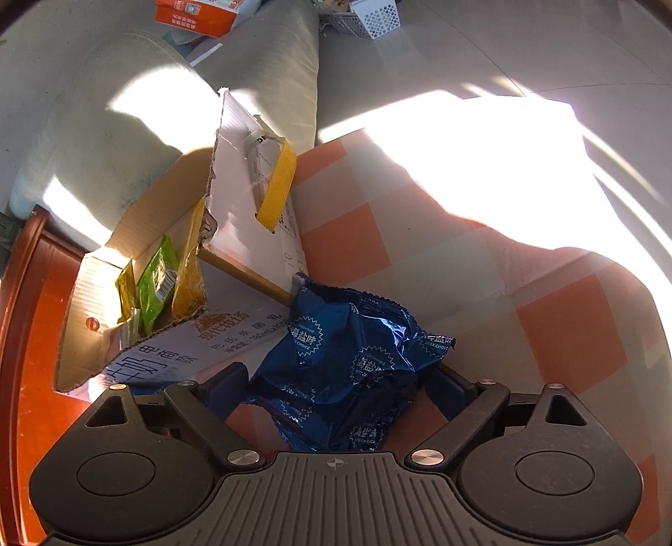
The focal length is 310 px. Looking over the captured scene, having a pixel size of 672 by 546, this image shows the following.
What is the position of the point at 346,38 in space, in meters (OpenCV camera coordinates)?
(0.043, -1.151, 1.088)

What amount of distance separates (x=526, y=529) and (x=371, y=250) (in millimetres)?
177

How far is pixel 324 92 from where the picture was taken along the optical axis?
926 millimetres

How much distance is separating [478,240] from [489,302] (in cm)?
3.9

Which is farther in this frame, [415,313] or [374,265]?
[374,265]

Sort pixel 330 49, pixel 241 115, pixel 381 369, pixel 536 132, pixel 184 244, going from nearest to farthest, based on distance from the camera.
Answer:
pixel 381 369
pixel 536 132
pixel 241 115
pixel 184 244
pixel 330 49

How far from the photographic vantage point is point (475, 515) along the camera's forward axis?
0.04m

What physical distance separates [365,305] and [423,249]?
0.07 meters

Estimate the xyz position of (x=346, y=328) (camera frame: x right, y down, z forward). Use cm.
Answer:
(0.4, 1.5, 12.4)

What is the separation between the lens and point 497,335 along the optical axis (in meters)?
0.15

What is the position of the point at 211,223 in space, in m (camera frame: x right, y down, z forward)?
(-0.054, -0.029, 0.126)

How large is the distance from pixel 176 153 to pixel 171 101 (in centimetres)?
5.8

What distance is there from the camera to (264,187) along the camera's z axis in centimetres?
18.8

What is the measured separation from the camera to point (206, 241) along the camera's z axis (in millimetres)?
120

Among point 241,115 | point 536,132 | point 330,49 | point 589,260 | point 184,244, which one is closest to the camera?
point 589,260

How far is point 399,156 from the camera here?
216 millimetres

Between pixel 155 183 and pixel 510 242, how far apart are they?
1.061 ft

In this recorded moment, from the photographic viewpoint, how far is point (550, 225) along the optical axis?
0.15m

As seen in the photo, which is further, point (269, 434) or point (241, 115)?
point (241, 115)

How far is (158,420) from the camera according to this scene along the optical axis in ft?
0.26

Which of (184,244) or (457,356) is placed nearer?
(457,356)

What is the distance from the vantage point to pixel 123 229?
0.31 meters

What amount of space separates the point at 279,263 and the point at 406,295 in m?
0.07
